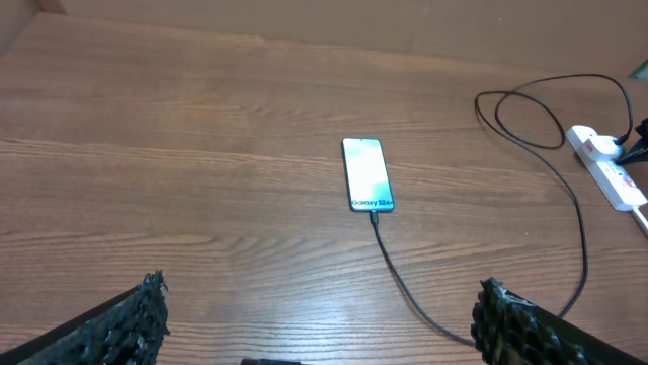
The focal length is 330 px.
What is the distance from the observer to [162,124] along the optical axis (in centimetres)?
59.4

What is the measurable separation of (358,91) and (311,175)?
0.861 feet

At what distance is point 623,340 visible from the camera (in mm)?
487

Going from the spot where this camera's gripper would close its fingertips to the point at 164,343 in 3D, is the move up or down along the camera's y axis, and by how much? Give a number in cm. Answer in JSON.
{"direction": "down", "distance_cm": 16.1}

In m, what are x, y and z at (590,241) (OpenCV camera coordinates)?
(0.475, 0.105, 0.583)

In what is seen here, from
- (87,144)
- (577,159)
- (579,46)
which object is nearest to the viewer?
(87,144)

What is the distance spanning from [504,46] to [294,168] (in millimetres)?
677

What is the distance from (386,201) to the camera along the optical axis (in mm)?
557

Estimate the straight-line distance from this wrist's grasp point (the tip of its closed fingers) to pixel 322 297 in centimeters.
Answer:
38.4

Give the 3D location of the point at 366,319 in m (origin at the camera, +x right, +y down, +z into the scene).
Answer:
(0.056, 0.187, 0.449)

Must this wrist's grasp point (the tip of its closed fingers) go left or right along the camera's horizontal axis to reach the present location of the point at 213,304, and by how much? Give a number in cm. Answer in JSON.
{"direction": "left", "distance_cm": 14.7}

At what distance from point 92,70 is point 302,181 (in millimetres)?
484

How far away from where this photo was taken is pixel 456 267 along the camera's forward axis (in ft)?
1.69

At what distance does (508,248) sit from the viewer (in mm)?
549

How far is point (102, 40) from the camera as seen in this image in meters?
0.70

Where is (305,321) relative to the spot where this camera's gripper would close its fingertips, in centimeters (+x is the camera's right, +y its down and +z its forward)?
(-2.5, 15.0, 34.1)

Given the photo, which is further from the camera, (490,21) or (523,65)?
(523,65)

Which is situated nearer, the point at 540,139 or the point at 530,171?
the point at 530,171

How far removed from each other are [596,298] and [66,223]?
81.4 centimetres

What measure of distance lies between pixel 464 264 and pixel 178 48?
0.72 m

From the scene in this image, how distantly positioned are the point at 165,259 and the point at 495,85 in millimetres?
826

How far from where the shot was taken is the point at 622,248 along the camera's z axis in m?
0.58

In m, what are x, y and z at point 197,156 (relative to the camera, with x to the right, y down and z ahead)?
(-0.218, -0.045, 0.564)

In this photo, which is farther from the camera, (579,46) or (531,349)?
(579,46)

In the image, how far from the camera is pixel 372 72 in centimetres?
77.9

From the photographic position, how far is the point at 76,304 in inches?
16.07

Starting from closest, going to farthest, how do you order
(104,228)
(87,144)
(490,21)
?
(104,228)
(87,144)
(490,21)
